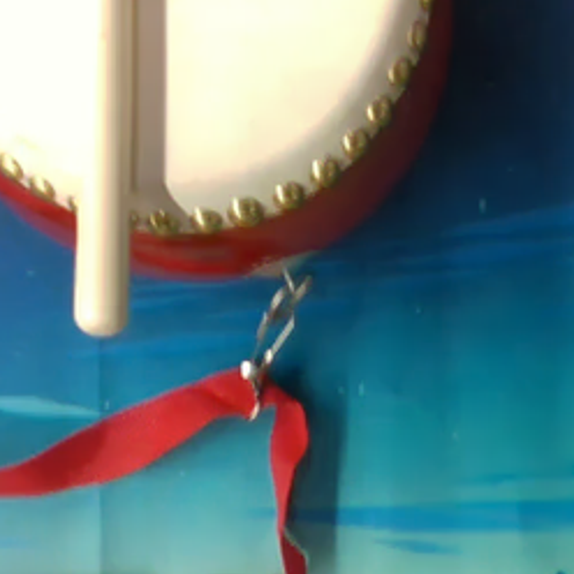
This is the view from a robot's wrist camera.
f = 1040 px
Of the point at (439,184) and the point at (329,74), the point at (439,184) is lower.
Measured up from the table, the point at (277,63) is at 11.2cm.
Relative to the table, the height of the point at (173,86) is 11.2cm.
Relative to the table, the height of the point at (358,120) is 10.7cm.
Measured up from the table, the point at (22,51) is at 11.2cm.
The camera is 42.2cm above the table.
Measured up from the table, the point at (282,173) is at 10.7cm.
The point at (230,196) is 10.6cm above the table.
